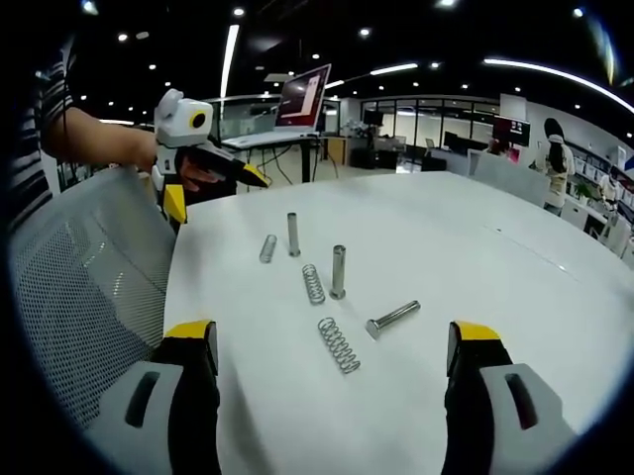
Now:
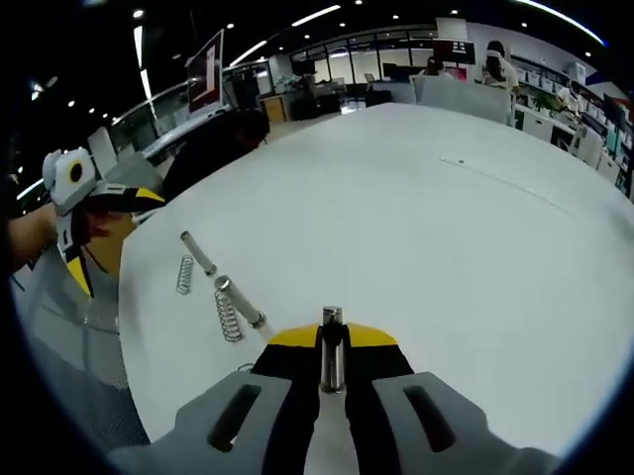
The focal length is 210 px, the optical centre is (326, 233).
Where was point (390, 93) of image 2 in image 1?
[446, 162]
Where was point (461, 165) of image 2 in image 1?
[498, 233]
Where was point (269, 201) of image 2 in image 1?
[348, 221]
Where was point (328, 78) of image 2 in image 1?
[391, 134]
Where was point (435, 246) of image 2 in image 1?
[473, 278]
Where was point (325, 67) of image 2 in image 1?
[391, 123]
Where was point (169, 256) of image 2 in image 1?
[247, 233]
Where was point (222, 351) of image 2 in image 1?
[301, 311]
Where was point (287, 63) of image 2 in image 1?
[357, 109]
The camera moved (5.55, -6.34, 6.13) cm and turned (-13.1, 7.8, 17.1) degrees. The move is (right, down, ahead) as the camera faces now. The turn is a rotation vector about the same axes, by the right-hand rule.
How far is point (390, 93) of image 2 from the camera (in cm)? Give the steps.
In image 1: (446, 162)
Lens distortion: too large to triangulate
Depth by eye ≈ 358.6 cm
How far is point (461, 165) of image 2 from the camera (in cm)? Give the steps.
In image 1: (498, 233)
Lens distortion: too large to triangulate
Depth by eye ≈ 31.3 cm
